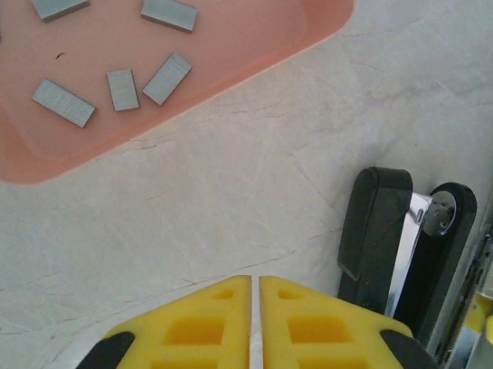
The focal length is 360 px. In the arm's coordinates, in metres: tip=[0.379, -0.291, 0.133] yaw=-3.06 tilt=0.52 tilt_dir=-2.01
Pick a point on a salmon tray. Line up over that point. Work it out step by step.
Salmon tray: pixel (268, 15)
Spot straight below the gripper: (201, 222)
Gap right in the image ≈ 0.039 m
Gap up in the image ≈ 0.116 m
Image right, in the arm's axes = (cos(yaw), sin(yaw)) = (cos(-3.06), sin(-3.06)) = (-0.997, -0.082)
Image up, in the arm's axes = (-sin(yaw), cos(yaw)) = (0.082, -0.997)
Move = gap right * image right + gap up * image up = 0.039 * (-0.997, -0.082) + 0.116 * (0.082, -0.997) = (-0.029, -0.119) m
Goal = tip + move = (0.379, -0.291) + (-0.029, -0.119) = (0.350, -0.410) m
Distance to move = sqrt((-0.029)^2 + (-0.119)^2) = 0.122 m
Lined up to begin with (within 0.02 m)? 0.122 >= 0.02, so no
